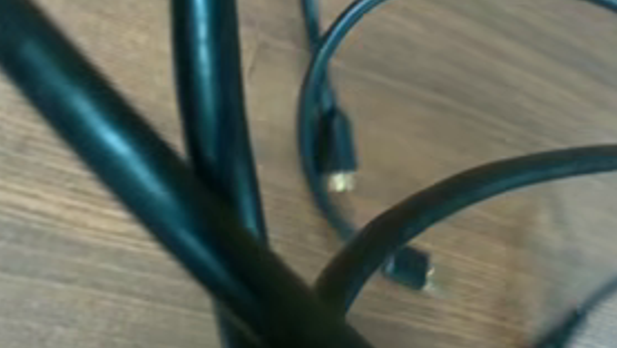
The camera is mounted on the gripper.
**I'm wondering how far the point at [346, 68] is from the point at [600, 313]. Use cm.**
roughly 20.4 centimetres

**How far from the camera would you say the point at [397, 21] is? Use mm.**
Around 345 millimetres.

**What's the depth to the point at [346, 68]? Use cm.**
The camera is 33.3 centimetres from the point at [346, 68].

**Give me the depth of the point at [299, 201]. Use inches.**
I'd estimate 12.8 inches.

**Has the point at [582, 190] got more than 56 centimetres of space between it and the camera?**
No

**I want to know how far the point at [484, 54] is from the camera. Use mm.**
Maybe 368 millimetres.

